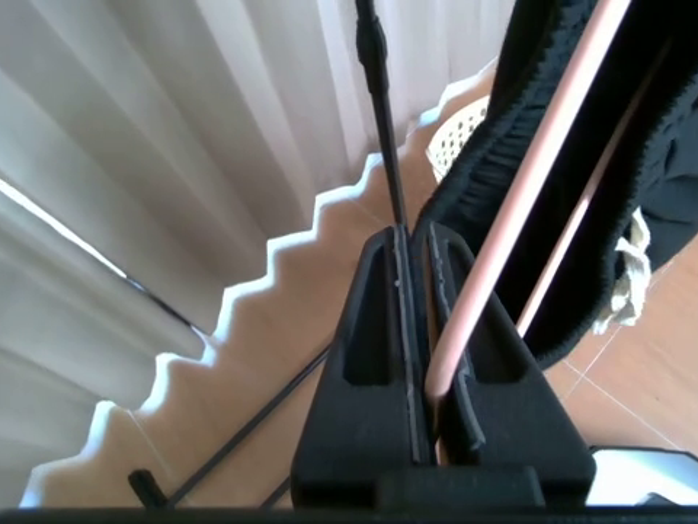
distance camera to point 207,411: 1240 mm
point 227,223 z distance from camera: 1207 mm
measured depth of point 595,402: 1049 mm
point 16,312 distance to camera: 909 mm
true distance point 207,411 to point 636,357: 1070 mm
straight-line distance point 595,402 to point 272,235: 934 mm
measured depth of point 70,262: 943 mm
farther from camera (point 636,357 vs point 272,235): point 272,235
